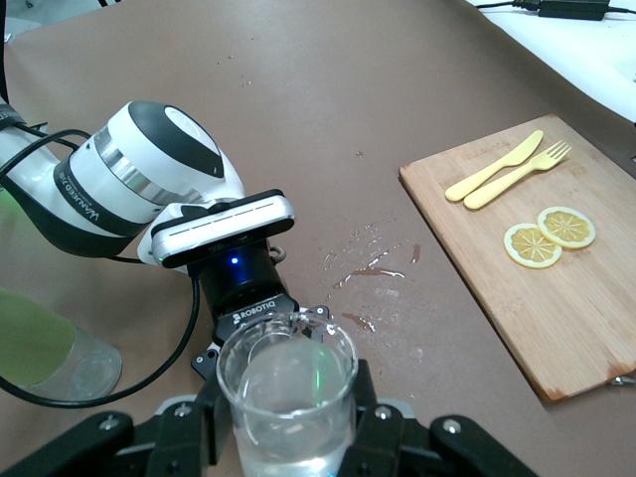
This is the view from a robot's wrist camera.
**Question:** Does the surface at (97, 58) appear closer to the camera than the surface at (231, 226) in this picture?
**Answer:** nope

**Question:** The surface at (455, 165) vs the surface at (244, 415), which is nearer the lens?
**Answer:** the surface at (244, 415)

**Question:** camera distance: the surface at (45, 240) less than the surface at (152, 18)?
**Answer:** yep

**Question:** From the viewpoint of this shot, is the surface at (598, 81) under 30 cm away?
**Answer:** nope

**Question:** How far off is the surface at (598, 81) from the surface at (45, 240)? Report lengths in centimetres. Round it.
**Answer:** ~90 cm

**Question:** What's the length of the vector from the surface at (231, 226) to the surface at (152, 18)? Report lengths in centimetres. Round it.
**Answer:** ~106 cm

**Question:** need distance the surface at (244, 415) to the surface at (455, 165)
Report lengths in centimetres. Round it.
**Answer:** ~47 cm

